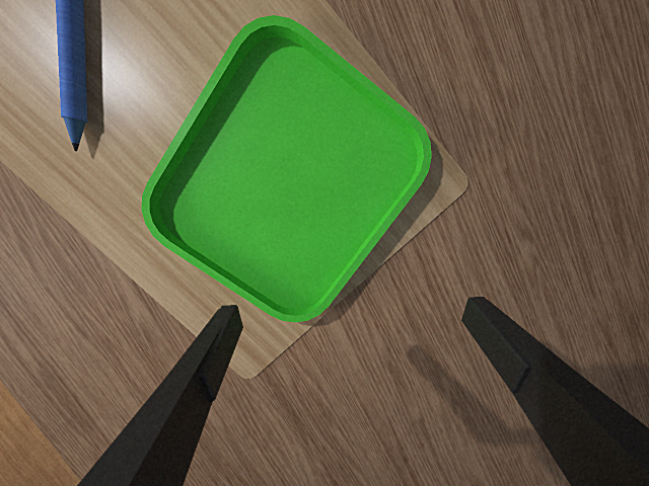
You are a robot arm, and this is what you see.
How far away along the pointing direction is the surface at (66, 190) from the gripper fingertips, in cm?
~12.5 cm.
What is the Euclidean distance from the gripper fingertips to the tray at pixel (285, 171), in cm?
~14.3 cm.
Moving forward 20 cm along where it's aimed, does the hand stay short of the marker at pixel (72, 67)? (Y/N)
N.
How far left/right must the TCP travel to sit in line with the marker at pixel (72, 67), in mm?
Left: 204 mm.
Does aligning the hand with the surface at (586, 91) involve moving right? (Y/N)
Y.
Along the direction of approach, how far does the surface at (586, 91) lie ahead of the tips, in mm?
~157 mm.
